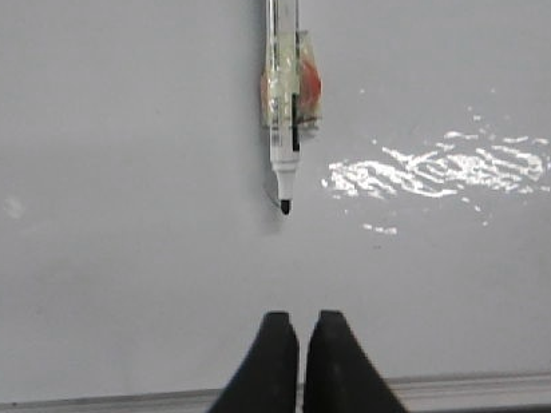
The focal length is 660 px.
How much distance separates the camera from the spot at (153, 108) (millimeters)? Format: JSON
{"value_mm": 329}
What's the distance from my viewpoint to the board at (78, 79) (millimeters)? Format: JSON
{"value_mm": 329}
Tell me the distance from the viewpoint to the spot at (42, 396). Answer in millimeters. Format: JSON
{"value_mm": 333}
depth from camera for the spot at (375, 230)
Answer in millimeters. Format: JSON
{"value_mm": 331}
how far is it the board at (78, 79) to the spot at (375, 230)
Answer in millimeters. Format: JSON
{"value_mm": 165}
